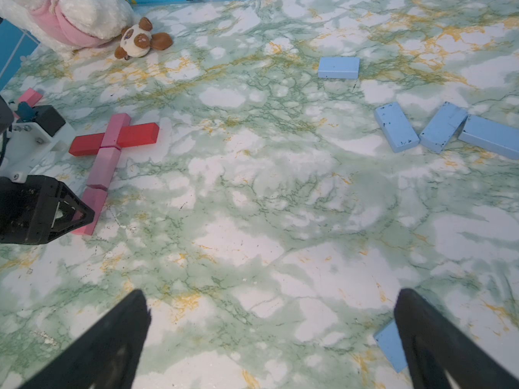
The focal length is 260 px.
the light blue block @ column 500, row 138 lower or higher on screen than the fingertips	higher
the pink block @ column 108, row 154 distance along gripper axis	29.8 cm
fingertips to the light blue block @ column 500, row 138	34.3 cm
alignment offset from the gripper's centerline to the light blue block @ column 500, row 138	26.7 cm to the right, 2.7 cm down
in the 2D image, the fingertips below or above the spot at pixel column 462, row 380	above
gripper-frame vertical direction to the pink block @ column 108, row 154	down
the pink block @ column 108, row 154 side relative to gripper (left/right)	left
